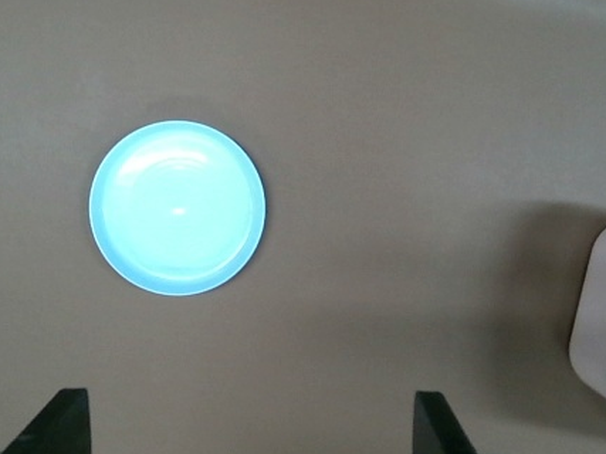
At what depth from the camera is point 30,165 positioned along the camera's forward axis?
579 millimetres

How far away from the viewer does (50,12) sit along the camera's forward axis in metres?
0.571

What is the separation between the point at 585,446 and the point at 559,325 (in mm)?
147

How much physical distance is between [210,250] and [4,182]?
233 millimetres

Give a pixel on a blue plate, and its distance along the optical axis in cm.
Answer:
(179, 207), 58.7 cm

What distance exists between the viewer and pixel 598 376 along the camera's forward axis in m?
0.570

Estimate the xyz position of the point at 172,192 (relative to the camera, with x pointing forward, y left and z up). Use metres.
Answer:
(0.585, 0.140, 0.037)

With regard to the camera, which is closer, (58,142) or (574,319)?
(58,142)

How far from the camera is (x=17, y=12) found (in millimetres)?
568

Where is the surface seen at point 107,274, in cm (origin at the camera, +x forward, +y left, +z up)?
(59.3, 21.4, -5.2)

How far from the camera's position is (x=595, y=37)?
625 mm

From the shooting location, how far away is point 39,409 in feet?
1.954

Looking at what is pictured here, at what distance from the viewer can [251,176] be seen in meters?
0.586

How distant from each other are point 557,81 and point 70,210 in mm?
559

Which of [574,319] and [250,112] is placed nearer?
[250,112]

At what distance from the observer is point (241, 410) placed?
61.5cm

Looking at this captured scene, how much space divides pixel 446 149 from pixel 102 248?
39.0cm
